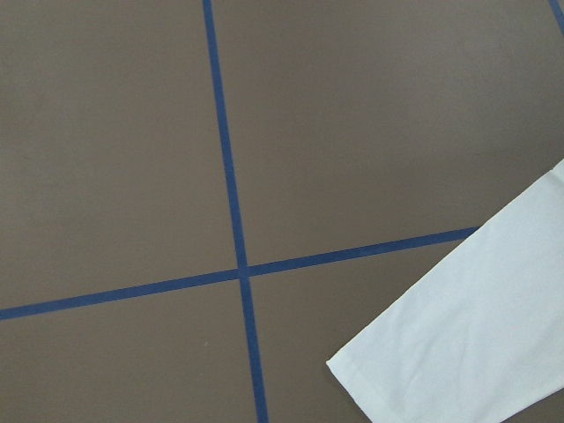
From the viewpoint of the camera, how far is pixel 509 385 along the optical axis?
372 mm

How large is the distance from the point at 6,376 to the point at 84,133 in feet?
0.818

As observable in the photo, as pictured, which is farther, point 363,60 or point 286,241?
point 363,60

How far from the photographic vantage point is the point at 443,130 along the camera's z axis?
0.435 m

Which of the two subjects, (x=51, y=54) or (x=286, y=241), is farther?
(x=51, y=54)

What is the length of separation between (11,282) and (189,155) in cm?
21.4

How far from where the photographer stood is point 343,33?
0.466 meters

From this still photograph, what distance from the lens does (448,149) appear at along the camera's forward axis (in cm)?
43.0

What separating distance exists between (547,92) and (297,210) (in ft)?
0.996

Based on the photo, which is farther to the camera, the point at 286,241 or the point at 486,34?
the point at 486,34

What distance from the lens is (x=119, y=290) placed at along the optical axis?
0.398m

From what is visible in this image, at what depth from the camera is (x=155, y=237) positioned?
0.410 m

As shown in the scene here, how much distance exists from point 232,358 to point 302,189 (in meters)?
0.177

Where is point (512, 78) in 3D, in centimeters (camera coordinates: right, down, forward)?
(25.3, -14.9, 44.9)

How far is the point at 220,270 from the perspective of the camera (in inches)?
15.80

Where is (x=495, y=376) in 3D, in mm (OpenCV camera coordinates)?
(195, 149, 374)

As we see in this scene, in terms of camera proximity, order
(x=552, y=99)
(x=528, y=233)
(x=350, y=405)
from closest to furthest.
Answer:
(x=350, y=405) < (x=528, y=233) < (x=552, y=99)

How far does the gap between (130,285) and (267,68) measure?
10.70 inches

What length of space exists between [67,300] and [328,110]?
32.6 cm

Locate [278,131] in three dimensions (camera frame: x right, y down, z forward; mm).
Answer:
(-5, -88, 437)

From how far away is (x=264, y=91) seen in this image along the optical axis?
44.9 cm

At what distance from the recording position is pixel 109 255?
406 mm

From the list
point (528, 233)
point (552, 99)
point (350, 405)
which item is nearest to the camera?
point (350, 405)
